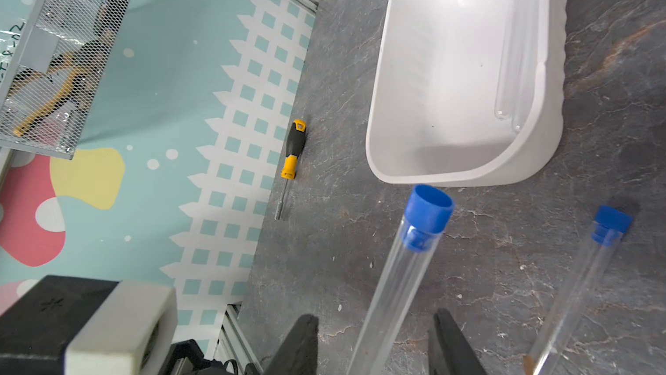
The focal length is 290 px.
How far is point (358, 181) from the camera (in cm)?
40.3
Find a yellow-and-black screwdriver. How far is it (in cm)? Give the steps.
Position in the image: (295, 141)
Opposite edges: (275, 219), (300, 120)
Span in the image = √((300 − 275)² + (219 − 120)²) = 102 px
Actual span ≈ 18.4 cm
Depth = focal length × actual span ÷ span in the image = 290 × 18.4 ÷ 102 = 52.3 cm
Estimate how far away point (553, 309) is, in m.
0.193
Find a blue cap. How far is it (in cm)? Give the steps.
Position in the image: (611, 219)
Opposite edges: (601, 243), (617, 210)
Span in the image = √((617 − 601)² + (243 − 210)²) = 37 px
Actual span ≈ 2.0 cm
Depth = focal length × actual span ÷ span in the image = 290 × 2.0 ÷ 37 = 15.7 cm
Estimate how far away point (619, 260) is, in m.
0.174
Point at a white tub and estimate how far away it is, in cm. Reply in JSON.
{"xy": [438, 139], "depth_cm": 30.6}
